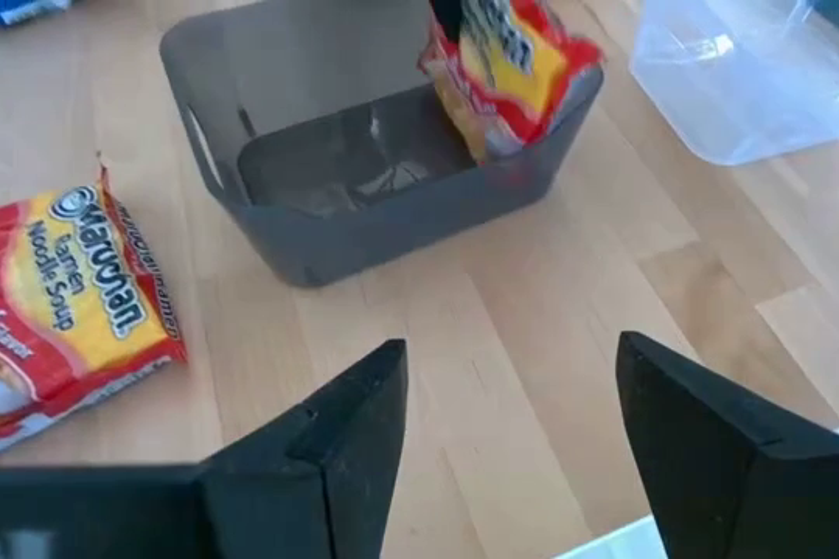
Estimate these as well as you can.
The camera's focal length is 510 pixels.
Question: gripper to the grey bin @ (375,171) move?? left right up down fwd back
I need it in millimetres. Answer in JSON. Count right and up and forward as positive.
Answer: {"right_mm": -65, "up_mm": 9, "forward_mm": 224}

